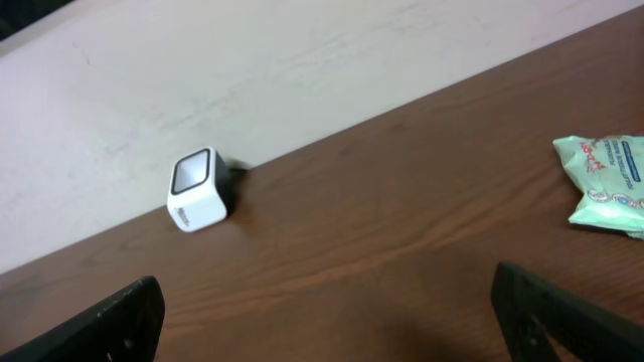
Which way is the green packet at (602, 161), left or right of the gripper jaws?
right
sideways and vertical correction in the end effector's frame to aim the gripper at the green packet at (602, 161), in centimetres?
23.9 cm to the right; 2.9 cm down
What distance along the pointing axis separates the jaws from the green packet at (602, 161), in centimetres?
18.6 cm
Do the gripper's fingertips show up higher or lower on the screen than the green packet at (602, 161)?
lower
